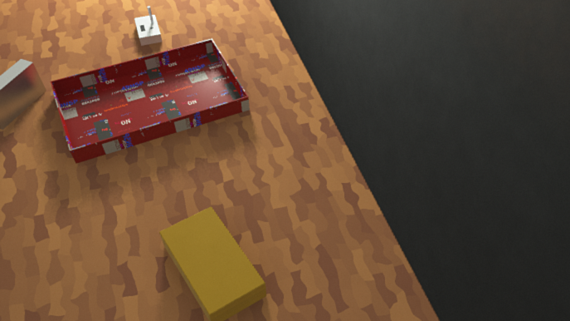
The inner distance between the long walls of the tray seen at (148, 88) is 6.2 inches.
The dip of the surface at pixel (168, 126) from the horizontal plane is 90°.
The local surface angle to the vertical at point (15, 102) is 0°.
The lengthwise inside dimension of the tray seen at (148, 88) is 10.2 inches.
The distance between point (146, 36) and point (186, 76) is 4.7 inches.
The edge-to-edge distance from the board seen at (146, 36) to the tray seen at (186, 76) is 2.6 inches.
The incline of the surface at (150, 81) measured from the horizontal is 0°.
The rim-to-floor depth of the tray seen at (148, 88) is 1.0 inches.
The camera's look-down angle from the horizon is 47°.
